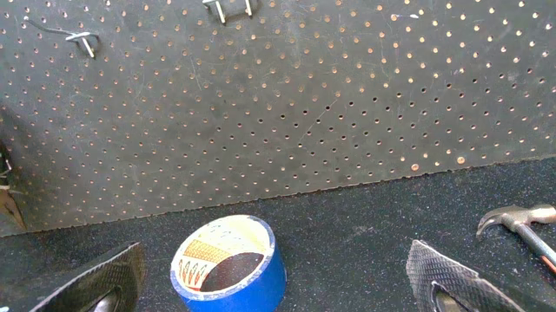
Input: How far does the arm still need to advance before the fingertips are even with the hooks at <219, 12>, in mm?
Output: About 247mm
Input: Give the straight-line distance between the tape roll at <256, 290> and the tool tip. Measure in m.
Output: About 0.149m
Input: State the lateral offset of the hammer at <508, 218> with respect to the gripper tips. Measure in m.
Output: 0.203m right
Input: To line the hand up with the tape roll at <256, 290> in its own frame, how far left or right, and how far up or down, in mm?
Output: 18mm left, 127mm down
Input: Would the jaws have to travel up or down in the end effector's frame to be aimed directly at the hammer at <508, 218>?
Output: Down
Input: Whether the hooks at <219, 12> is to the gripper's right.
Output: No
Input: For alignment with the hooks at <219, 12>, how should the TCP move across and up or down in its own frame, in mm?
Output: 63mm left, 69mm up
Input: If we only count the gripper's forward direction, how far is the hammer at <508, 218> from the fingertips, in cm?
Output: About 12.5cm
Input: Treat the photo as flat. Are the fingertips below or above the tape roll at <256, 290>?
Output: Above
